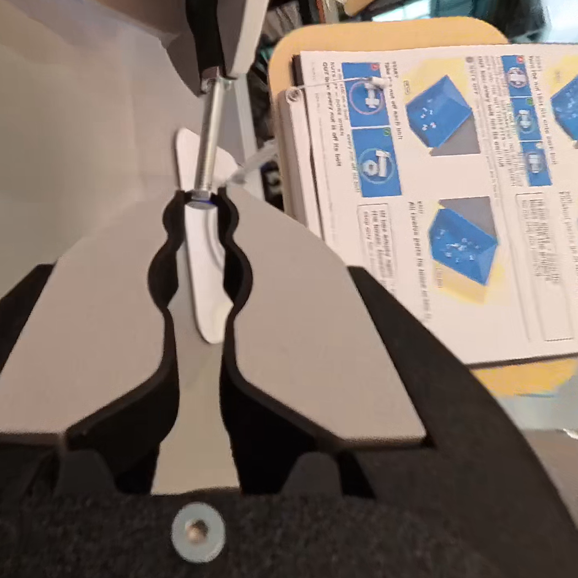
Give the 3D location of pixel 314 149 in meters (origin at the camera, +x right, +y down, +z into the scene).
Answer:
(0.017, -0.125, 0.381)

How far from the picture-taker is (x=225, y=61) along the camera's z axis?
13.7 cm

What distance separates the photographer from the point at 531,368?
43.3 centimetres

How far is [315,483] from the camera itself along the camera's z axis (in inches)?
2.48

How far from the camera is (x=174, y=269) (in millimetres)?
99

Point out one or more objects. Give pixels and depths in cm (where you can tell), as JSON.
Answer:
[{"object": "long silver bolt", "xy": [206, 137], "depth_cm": 13.9}, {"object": "blue ring", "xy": [199, 202]}, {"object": "illustrated instruction sheet", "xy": [504, 200], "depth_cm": 43.0}, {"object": "small white tag", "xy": [204, 274], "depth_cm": 45.0}]

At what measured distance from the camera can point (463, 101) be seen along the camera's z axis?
42.3 cm

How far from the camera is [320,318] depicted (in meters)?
0.086

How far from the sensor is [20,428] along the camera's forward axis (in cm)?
6.1

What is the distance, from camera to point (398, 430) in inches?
2.83

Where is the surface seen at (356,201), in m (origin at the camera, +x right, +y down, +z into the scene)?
(0.051, -0.080, 0.391)
